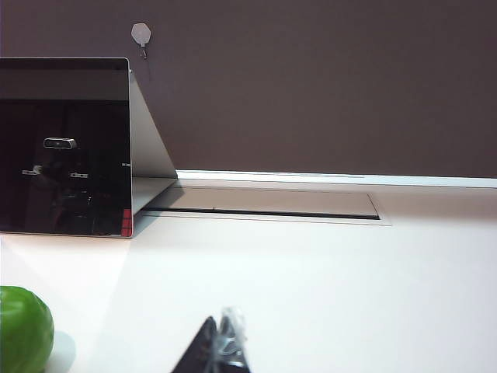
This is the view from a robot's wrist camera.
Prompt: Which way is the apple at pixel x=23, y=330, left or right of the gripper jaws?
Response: left

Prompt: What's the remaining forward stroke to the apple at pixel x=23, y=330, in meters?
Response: 0.093

